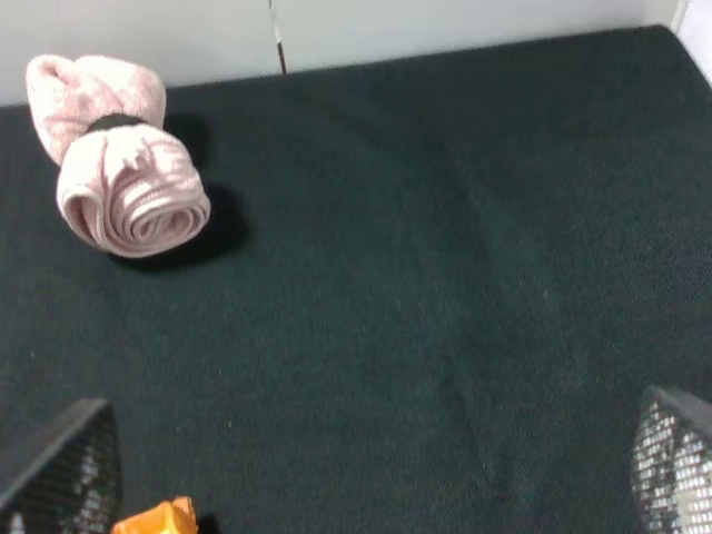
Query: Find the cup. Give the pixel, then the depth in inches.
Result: Not visible.
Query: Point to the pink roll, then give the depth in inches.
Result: (121, 189), 18.1 inches
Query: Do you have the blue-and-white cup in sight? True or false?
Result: False.
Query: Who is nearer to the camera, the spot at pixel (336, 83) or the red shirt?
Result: No red shirt in this image.
